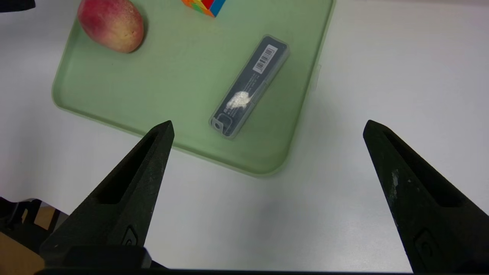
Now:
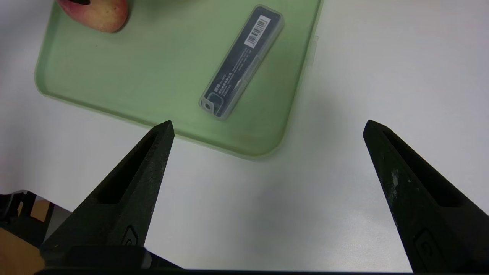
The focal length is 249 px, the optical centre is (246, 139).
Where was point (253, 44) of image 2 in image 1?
[261, 70]
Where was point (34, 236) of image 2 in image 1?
[36, 242]
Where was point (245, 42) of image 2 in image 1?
[253, 68]
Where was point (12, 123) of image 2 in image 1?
[26, 133]
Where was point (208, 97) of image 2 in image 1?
[217, 118]
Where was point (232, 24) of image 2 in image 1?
[241, 50]
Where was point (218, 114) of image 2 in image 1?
[227, 134]
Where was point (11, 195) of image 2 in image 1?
[17, 203]
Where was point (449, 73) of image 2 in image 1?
[439, 104]
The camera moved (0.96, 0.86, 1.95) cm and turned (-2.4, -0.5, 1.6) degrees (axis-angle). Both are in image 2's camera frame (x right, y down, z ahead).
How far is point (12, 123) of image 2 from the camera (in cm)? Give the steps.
In image 1: (26, 133)
Lens distortion: small
With the camera's turn undone = (26, 133) rotated by (2.4, 0.5, -1.6) degrees = (29, 129)
Disparity in x = 29 - 12 = 17 px
Pixels from centre = 29 - 246 = -217 px
Depth = (focal length * move right - pixels from centre * move ahead) / disparity = (249 * 0.96 - (-217) * 1.95) / 17 = (239.04 - (-423.15)) / 17 = 662.19 / 17 = 39.0 cm
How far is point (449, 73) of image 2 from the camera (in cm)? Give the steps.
In image 1: (439, 104)
Lens distortion: small
With the camera's turn undone = (439, 104) rotated by (2.4, 0.5, -1.6) degrees = (443, 88)
Disparity in y = 88 - 73 = 15 px
Pixels from centre = 88 - 139 = -51 px
Depth = (focal length * move down - pixels from centre * move ahead) / disparity = (249 * 0.86 - (-51) * 1.95) / 15 = (214.14 - (-99.45)) / 15 = 313.59 / 15 = 20.9 cm
